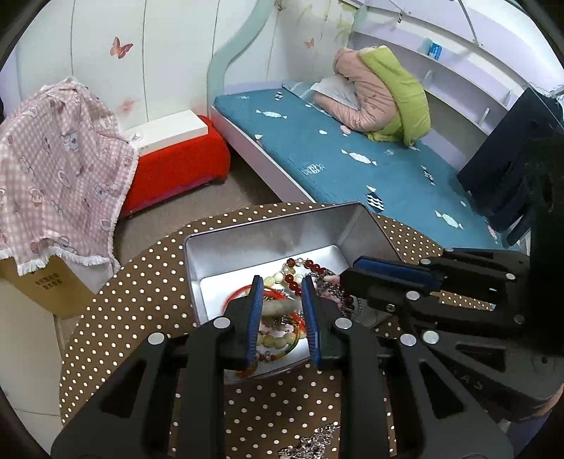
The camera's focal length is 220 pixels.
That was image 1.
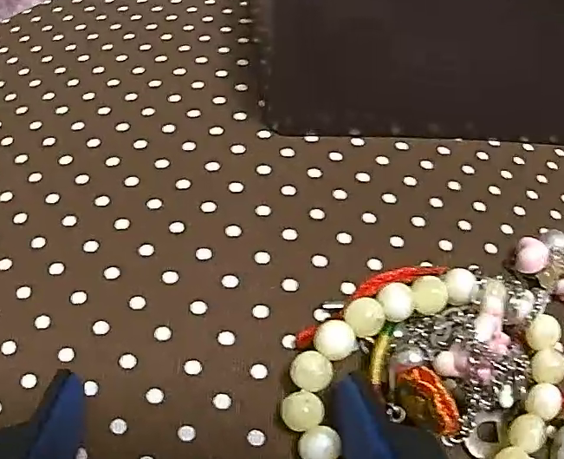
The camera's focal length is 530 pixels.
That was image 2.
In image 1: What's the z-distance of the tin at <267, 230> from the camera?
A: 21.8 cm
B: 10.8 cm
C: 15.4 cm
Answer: C
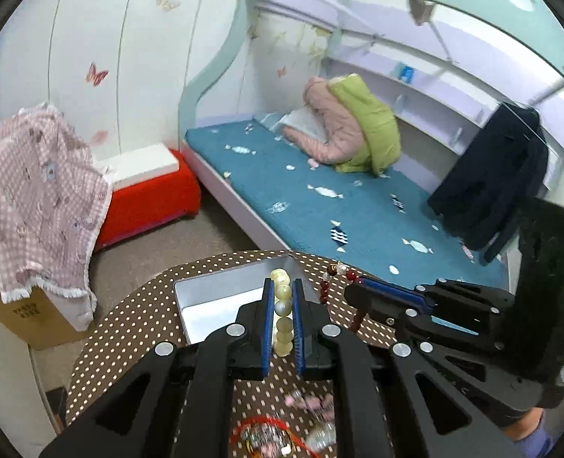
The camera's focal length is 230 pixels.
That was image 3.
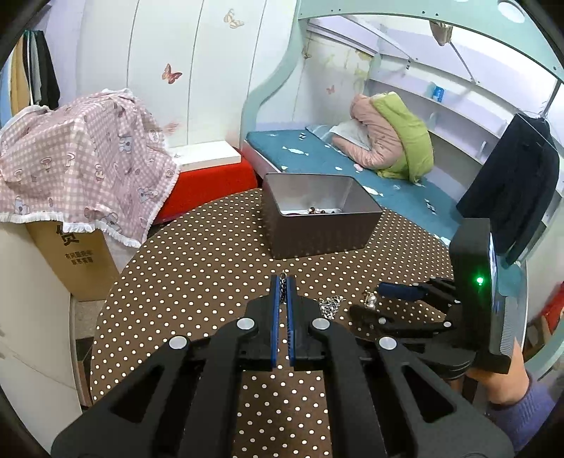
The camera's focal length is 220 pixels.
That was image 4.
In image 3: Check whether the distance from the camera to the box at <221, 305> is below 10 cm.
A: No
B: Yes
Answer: A
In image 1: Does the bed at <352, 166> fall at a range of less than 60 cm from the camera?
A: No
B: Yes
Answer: A
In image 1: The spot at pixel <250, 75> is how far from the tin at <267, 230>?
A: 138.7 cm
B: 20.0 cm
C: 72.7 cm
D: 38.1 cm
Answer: A
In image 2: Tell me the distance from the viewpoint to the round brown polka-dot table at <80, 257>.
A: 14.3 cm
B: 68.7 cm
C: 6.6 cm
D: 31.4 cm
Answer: A
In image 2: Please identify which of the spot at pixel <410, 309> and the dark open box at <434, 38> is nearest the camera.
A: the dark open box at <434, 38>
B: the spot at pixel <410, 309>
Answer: B
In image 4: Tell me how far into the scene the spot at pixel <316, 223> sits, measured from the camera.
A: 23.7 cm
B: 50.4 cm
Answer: A
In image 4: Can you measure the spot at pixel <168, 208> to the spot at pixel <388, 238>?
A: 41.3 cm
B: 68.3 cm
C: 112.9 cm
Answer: C
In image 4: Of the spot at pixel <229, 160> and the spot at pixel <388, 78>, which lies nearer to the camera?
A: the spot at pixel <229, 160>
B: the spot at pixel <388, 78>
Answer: A
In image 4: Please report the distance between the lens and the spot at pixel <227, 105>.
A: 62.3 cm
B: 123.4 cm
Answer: B
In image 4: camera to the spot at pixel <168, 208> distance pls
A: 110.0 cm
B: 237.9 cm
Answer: A
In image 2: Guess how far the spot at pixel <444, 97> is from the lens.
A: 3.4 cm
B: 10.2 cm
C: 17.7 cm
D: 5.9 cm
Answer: C
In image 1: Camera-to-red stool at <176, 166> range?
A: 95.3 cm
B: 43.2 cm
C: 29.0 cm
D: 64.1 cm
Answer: A
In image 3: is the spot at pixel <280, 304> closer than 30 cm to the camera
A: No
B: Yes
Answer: B
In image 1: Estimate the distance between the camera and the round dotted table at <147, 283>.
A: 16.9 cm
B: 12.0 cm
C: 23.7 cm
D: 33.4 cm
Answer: A
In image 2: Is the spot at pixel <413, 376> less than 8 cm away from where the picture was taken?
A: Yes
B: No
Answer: B
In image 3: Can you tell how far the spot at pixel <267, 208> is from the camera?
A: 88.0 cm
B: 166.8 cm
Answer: A
